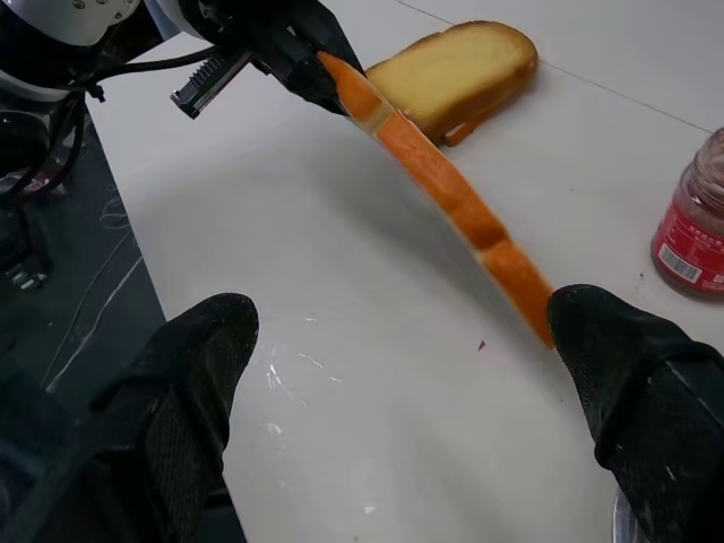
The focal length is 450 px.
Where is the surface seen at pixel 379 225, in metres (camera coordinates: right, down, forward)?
(0.017, -0.034, 0.321)

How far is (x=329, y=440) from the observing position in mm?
245

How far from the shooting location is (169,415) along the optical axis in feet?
0.21

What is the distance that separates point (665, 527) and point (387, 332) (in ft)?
0.69

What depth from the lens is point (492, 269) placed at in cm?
17.3

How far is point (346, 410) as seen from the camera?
0.828 feet

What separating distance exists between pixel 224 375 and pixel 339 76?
0.437ft

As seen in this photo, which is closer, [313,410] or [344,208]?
[313,410]

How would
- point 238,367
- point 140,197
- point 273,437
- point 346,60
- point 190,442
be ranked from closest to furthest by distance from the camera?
point 190,442, point 238,367, point 346,60, point 273,437, point 140,197

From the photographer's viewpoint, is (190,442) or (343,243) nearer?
(190,442)

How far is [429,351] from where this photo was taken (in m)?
0.26

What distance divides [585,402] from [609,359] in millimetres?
14

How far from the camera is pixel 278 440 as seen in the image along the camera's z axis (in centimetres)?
25.2

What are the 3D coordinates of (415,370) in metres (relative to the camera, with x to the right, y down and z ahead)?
(0.034, 0.055, 0.254)

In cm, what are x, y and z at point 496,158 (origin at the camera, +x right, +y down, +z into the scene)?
(10.4, -8.5, 33.2)

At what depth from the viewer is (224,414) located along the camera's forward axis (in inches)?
3.18

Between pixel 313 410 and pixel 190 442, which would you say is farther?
pixel 313 410

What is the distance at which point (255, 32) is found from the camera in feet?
0.62

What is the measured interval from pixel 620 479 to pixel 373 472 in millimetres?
173

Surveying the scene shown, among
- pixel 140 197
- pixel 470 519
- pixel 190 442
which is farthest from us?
pixel 140 197

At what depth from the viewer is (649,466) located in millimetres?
67

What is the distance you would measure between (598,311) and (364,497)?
0.592 ft
